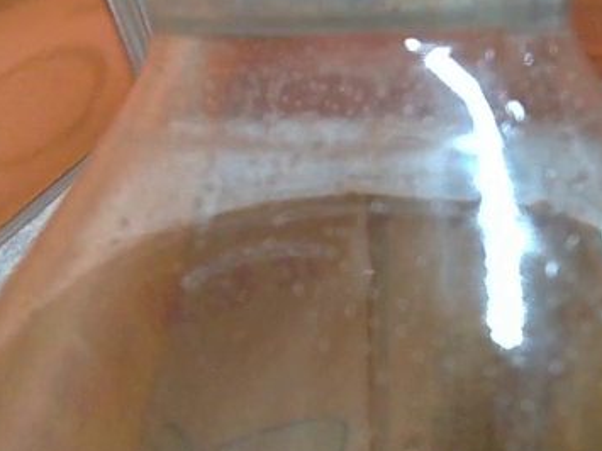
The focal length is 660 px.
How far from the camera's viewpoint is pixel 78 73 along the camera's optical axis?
767 millimetres

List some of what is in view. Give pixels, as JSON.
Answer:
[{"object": "amber-brown bottle", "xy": [372, 436]}]

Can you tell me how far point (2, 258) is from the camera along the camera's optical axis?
609 millimetres

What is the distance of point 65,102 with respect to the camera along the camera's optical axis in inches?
29.64

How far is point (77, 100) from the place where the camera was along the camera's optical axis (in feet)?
2.516

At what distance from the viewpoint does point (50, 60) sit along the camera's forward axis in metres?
0.732

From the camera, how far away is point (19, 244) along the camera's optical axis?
62.2cm

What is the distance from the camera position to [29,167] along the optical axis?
2.353 ft

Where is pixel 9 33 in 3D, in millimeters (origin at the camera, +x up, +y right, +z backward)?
(185, -280, -688)

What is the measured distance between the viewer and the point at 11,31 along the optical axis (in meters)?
0.688

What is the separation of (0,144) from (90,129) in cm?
11.8

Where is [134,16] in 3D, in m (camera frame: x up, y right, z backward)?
(0.238, -0.187, -0.801)
